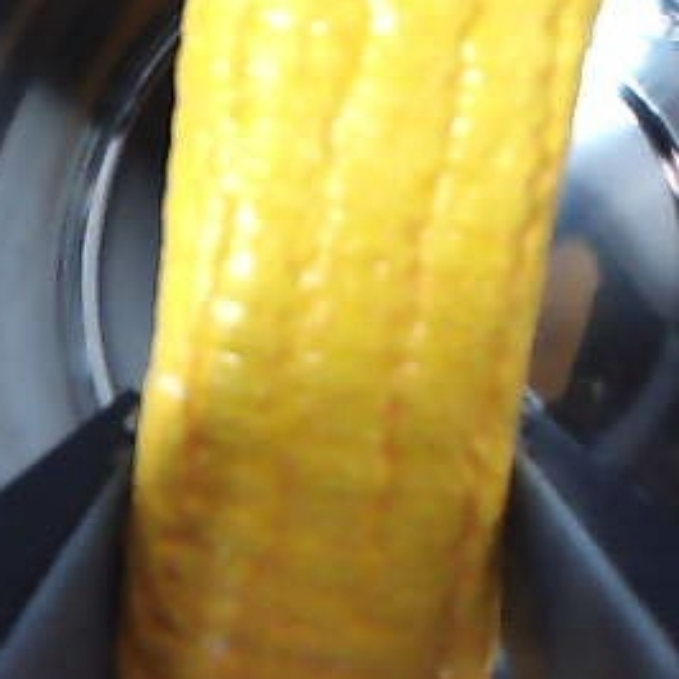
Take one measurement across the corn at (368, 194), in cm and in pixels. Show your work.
True size ≈ 3.4 cm
Edges: (168, 174), (552, 214)
Apparent size = √((552 - 168)² + (214 - 174)²) = 386 px
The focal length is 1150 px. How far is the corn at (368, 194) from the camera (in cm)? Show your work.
Distance from the camera = focal length · true size / apparent size = 1150 · 3.4 / 386 = 10.1 cm
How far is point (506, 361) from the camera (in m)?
0.10
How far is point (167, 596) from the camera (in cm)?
10.3
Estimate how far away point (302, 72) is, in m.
0.10
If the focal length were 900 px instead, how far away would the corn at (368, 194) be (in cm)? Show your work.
Distance from the camera = focal length · true size / apparent size = 900 · 3.4 / 386 = 7.9 cm
